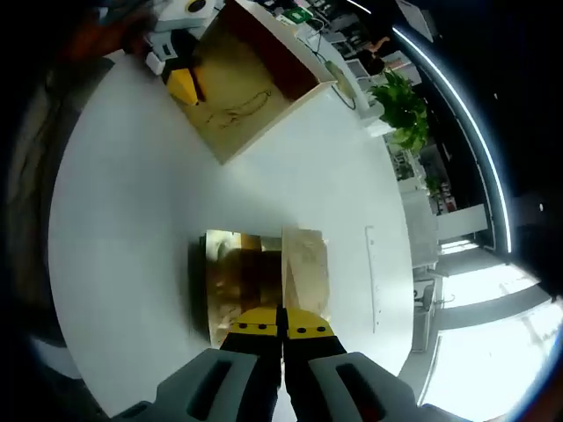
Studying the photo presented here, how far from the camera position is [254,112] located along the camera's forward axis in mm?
143

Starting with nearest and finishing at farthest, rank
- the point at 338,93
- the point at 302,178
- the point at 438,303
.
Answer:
the point at 302,178, the point at 338,93, the point at 438,303

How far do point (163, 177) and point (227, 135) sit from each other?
3.12 inches

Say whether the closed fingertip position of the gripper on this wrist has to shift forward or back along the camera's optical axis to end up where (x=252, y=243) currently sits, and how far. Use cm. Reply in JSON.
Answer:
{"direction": "forward", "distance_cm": 4.6}

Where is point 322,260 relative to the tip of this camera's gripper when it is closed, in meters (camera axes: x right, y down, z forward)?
(0.029, -0.001, 0.095)

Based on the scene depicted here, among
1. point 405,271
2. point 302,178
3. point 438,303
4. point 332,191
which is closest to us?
point 302,178

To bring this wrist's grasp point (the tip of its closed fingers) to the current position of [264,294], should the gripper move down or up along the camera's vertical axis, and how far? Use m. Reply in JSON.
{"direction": "down", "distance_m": 0.021}

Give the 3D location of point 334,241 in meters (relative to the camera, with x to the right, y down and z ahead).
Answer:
(0.084, 0.046, 0.337)

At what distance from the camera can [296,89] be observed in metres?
0.114

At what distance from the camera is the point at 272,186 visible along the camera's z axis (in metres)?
0.258

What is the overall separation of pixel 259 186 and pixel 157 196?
0.429ft

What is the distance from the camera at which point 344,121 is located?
551mm

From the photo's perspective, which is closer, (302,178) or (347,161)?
(302,178)

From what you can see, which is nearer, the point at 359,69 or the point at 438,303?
the point at 438,303

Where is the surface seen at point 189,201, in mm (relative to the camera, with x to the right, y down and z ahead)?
(-102, -15, 172)

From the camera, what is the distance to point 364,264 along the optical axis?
40.9 centimetres

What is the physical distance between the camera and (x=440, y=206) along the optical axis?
14.386ft

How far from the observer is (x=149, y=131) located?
0.482ft

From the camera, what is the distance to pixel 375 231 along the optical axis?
495mm

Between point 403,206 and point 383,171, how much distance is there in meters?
0.331

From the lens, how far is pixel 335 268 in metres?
0.320

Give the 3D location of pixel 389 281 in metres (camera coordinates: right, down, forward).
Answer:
(0.322, 0.211, 0.517)

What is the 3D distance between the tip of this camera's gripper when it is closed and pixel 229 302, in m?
0.070

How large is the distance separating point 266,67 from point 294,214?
0.666 feet

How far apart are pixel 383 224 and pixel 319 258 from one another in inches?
17.64

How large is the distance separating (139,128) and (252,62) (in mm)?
139

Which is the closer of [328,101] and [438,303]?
[328,101]
